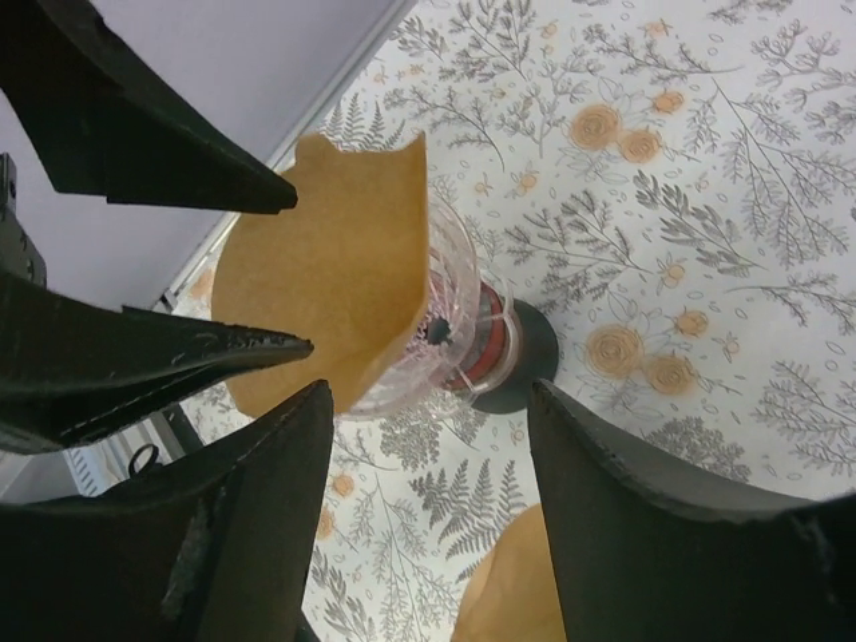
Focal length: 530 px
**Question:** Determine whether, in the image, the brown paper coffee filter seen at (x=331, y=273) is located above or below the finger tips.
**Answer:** above

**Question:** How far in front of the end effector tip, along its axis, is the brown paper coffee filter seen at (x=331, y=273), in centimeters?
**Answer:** 5.8 centimeters

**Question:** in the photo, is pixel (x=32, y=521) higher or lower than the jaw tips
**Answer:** lower

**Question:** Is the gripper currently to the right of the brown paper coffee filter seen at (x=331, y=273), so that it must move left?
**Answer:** yes

